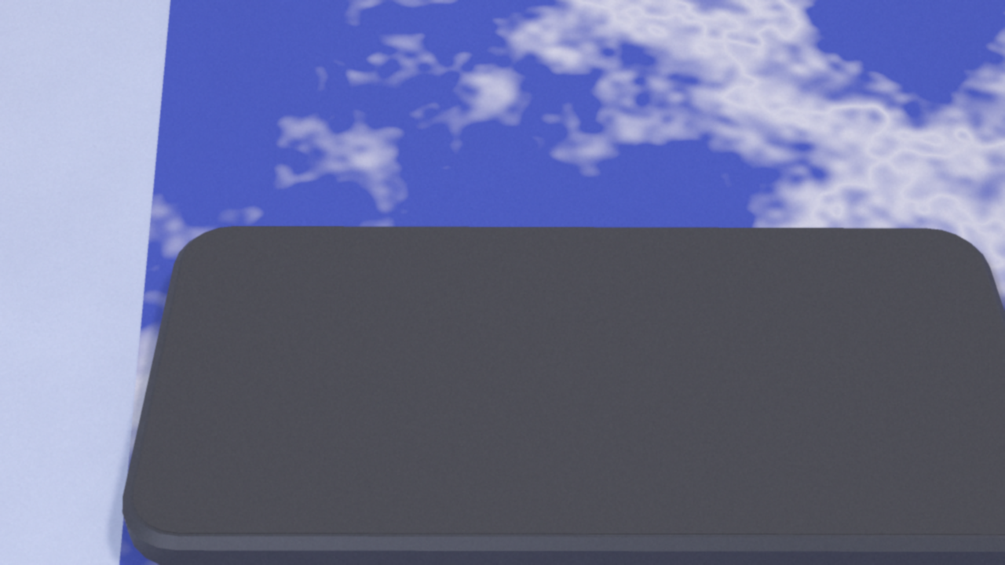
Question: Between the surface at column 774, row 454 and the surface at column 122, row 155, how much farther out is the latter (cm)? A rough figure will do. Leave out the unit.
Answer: 6

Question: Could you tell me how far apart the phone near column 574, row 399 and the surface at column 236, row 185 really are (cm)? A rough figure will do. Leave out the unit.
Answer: 9

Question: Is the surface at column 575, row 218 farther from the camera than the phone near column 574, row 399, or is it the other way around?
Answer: surface at column 575, row 218

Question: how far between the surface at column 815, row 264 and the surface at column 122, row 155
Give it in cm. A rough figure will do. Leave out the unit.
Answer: 14

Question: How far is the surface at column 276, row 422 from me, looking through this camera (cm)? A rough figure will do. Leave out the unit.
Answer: 24

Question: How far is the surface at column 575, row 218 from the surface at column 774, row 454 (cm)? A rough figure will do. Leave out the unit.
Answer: 7

